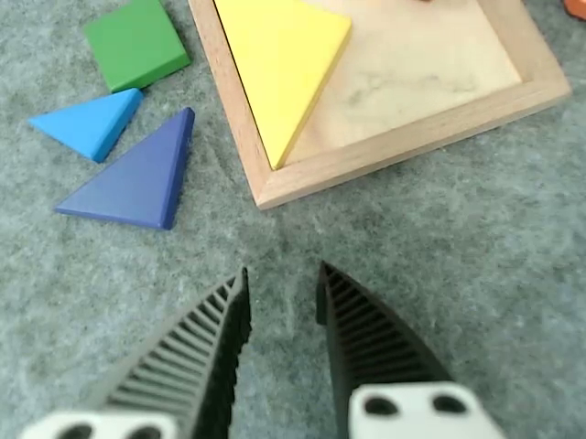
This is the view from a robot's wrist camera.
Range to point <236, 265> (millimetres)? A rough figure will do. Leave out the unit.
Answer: 146
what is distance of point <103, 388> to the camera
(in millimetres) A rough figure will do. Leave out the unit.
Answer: 83
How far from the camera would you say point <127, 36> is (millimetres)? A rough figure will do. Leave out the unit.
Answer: 161
